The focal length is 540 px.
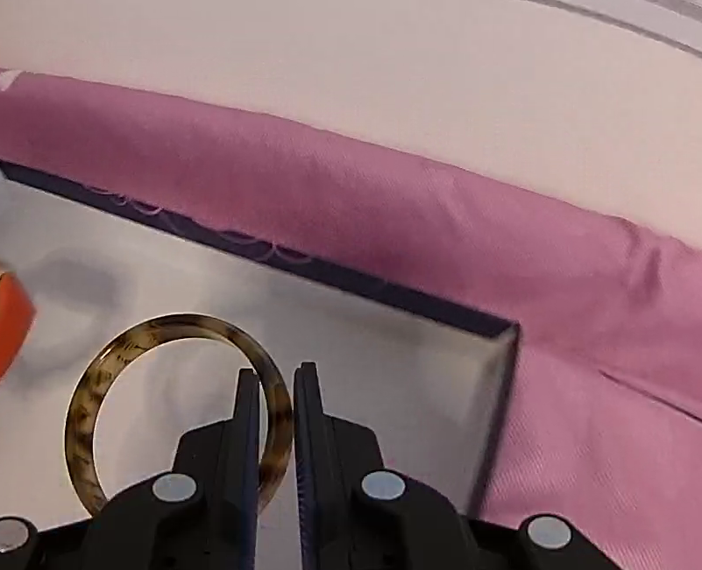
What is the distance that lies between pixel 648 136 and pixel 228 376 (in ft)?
0.72

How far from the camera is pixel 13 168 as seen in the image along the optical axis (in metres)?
0.26

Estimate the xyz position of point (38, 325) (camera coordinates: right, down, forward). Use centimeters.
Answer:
(-14.4, 2.1, 21.9)

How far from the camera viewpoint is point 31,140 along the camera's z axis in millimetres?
330

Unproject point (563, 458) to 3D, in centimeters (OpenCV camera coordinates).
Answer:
(8.9, 7.1, 20.2)

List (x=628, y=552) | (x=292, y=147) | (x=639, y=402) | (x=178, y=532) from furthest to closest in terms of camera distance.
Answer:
(x=292, y=147) > (x=639, y=402) > (x=628, y=552) > (x=178, y=532)

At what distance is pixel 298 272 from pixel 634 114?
0.17 metres

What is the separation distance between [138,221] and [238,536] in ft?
0.68

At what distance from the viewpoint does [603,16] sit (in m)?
0.19

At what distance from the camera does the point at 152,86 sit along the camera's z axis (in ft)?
1.00

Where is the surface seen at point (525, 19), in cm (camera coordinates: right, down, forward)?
(8.1, -11.4, 20.9)

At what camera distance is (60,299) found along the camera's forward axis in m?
0.23

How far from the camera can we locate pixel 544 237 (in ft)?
0.83

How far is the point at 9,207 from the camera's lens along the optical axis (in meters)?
0.27

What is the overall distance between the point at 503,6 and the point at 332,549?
0.728 feet

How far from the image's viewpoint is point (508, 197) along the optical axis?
256 mm

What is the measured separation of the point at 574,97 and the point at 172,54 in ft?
0.73

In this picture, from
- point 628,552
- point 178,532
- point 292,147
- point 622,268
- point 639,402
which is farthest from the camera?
point 292,147

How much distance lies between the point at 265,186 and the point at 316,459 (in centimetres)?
22.1

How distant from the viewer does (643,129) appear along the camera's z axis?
219mm

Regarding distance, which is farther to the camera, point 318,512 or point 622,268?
point 622,268

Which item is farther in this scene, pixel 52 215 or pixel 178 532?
pixel 52 215
